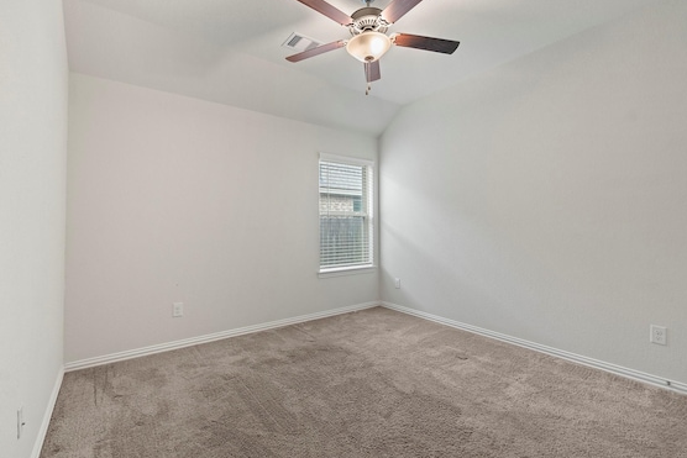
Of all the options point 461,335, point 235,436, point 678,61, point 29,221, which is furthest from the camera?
point 461,335

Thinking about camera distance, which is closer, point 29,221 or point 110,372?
point 29,221

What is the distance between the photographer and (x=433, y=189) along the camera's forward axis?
158 inches

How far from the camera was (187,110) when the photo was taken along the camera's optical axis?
326 cm

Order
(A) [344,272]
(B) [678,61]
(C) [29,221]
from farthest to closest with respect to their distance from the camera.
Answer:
(A) [344,272], (B) [678,61], (C) [29,221]

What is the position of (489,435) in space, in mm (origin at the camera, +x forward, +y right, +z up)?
(1897, 817, -1145)

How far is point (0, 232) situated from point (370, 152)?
4043mm

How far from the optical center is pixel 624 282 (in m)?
2.58

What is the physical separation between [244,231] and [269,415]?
2.02 meters

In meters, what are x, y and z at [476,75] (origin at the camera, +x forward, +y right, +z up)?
(3.49, 1.42, 1.64)

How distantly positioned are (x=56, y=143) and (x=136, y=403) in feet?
5.86

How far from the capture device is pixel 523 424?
1995 millimetres

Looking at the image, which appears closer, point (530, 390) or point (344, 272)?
point (530, 390)

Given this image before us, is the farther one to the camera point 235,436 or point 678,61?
point 678,61

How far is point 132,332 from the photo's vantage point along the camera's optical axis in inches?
118

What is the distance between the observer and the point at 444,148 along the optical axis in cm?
389

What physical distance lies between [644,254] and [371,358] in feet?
7.40

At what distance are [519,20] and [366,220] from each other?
2926mm

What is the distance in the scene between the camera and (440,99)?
12.8 ft

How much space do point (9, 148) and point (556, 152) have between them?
11.8 ft

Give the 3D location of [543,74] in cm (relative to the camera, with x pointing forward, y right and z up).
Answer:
(298, 182, 142)

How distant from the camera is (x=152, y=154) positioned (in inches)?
122

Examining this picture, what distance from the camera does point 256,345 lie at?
329 centimetres
